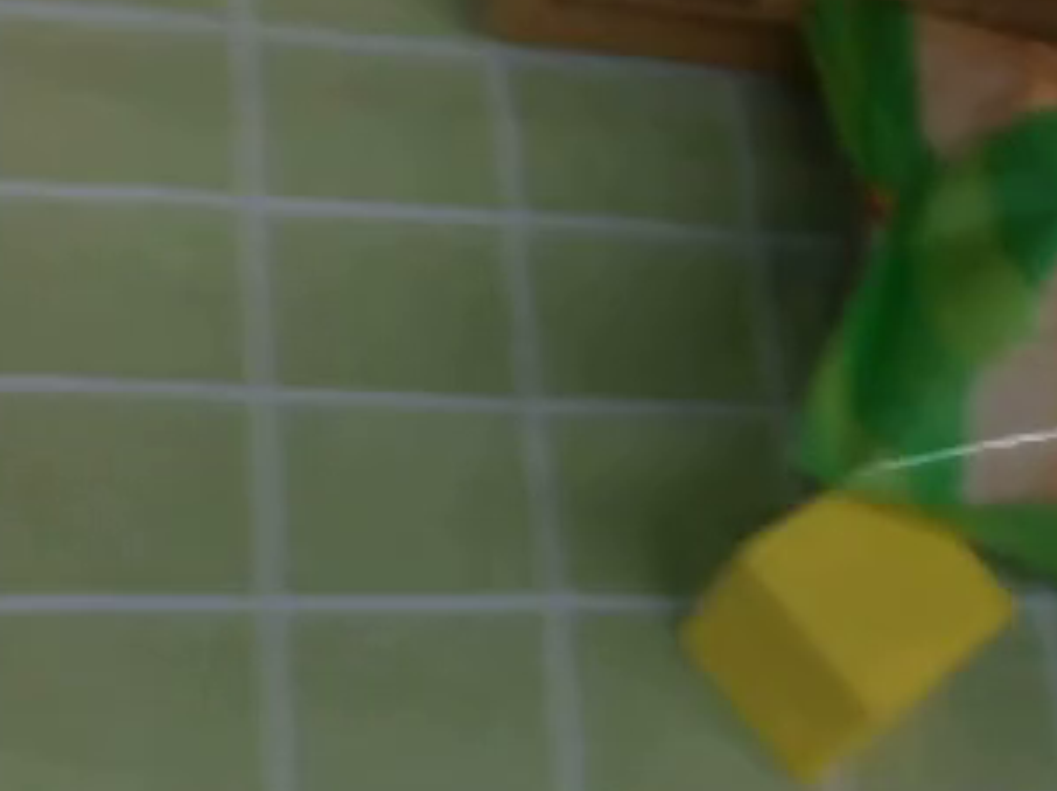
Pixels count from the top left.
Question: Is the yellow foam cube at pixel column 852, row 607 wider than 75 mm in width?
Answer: No.

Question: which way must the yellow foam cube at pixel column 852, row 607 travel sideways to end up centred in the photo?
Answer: Left.

